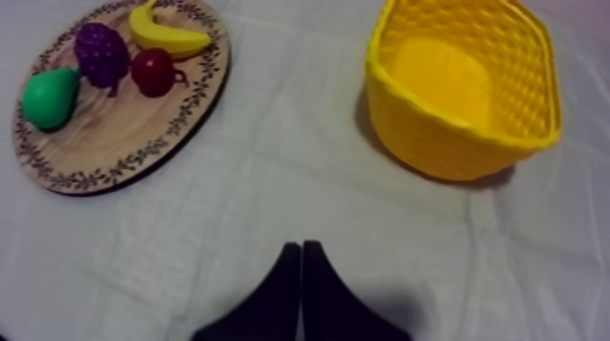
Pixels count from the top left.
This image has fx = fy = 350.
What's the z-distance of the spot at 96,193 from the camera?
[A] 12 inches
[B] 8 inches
A
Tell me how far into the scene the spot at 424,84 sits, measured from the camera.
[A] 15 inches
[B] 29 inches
A
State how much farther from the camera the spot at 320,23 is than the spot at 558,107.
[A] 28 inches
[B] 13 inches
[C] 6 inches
C
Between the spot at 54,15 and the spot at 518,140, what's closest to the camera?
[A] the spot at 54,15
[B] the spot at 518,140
B
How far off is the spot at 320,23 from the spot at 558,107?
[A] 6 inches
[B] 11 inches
B
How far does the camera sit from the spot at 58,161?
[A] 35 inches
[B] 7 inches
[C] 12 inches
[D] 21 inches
C
